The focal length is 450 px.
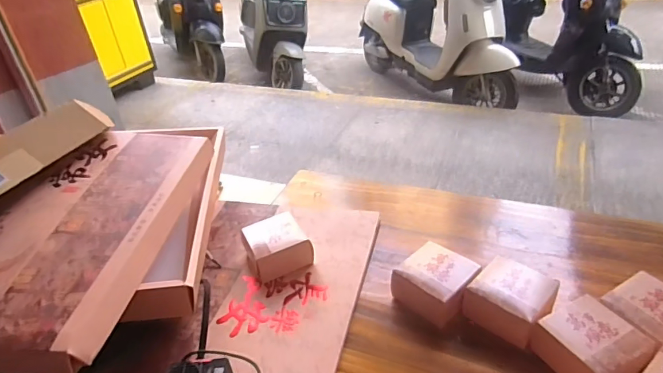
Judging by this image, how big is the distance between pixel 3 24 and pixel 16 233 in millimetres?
2131

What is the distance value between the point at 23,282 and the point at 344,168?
2064mm

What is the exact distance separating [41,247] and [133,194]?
0.135 meters

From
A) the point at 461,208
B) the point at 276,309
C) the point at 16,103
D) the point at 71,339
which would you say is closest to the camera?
the point at 71,339

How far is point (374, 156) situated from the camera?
261.9 centimetres

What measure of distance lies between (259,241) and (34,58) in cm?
237.1

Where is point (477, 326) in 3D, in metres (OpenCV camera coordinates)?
(0.192, 0.184, 0.591)

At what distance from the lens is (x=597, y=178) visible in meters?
2.309

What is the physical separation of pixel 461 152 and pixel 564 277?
2.024 m

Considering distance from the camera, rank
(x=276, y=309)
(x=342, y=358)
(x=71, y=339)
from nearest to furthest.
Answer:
(x=71, y=339), (x=342, y=358), (x=276, y=309)

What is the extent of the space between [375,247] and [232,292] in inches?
9.55

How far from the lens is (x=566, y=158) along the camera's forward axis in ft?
8.098

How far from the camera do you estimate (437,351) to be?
1.868 feet

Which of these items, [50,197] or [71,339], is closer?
[71,339]

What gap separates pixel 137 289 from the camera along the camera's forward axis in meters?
0.560

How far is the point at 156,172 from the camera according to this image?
2.342 ft

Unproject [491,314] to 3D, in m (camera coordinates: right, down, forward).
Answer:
(0.203, 0.163, 0.571)

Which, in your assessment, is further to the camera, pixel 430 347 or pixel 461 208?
pixel 461 208

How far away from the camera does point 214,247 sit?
785mm

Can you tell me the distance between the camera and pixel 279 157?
274.3cm

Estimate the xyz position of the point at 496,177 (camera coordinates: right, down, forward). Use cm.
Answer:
(85.5, -4.6, 233.4)

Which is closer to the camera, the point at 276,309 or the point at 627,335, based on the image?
the point at 627,335

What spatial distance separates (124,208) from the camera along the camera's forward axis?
0.644m
